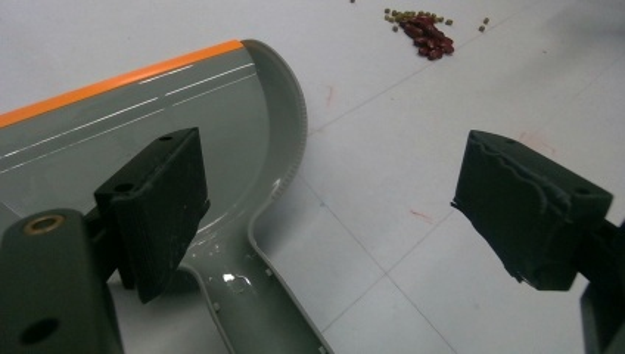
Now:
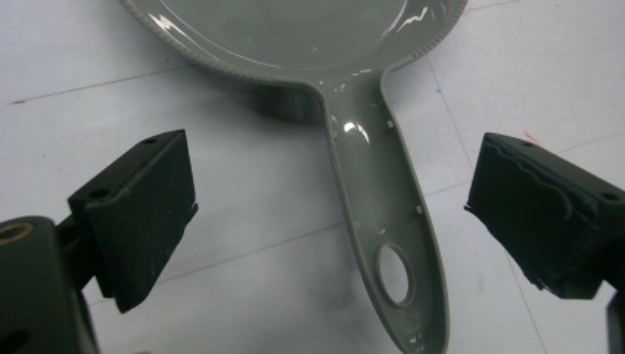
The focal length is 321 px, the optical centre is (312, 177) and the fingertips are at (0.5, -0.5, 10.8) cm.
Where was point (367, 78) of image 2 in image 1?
[236, 233]
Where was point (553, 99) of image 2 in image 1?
[421, 173]
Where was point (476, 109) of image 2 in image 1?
[361, 207]
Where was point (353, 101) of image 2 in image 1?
[230, 256]
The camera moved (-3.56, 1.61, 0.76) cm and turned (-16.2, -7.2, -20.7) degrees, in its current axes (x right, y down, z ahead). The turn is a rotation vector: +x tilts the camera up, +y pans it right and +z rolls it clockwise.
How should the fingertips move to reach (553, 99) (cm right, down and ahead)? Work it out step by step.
Same point in image 1: (421, 173)
Lens distortion: small
Without the rotation = (421, 173) rotated by (16.2, 7.2, 20.7) degrees = (482, 129)
Shift in x = 482 − 553 = -71 px
Pixels from centre = 482 − 312 = 170 px
Depth = (focal length × move right − pixels from centre × move ahead) ÷ shift = (321 × (-3.56) − 170 × 0.76) ÷ (-71) = (-1142.76 − 129.2) ÷ (-71) = -1271.96 ÷ (-71) = 17.9 cm
Right of the camera ≈ 13.6 cm
Down from the camera ≈ -4.4 cm
From the fingertips = (right, down, depth) − fingertips = (13.6, -4.4, 17.9) − (0.5, -0.5, 10.8) = (13.1, -3.9, 7.1) cm
Between the fingers? no
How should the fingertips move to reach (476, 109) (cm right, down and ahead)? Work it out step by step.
Same point in image 1: (361, 207)
Lens distortion: small
Without the rotation = (361, 207) rotated by (16.2, 7.2, 20.7) degrees = (405, 140)
Shift in x = 405 − 476 = -71 px
Pixels from centre = 405 − 312 = 93 px
Depth = (focal length × move right − pixels from centre × move ahead) ÷ shift = (321 × (-3.56) − 93 × 0.76) ÷ (-71) = (-1142.76 − 70.68) ÷ (-71) = -1213.44 ÷ (-71) = 17.1 cm
Right of the camera = (x − centre x) × depth ÷ focal length = (476 − 312) × 17.1 ÷ 321 = 8.7 cm
Down from the camera = (y − centre y) × depth ÷ focal length = (109 − 177) × 17.1 ÷ 321 = -3.6 cm
From the fingertips = (right, down, depth) − fingertips = (8.7, -3.6, 17.1) − (0.5, -0.5, 10.8) = (8.2, -3.1, 6.3) cm
Between the fingers? no
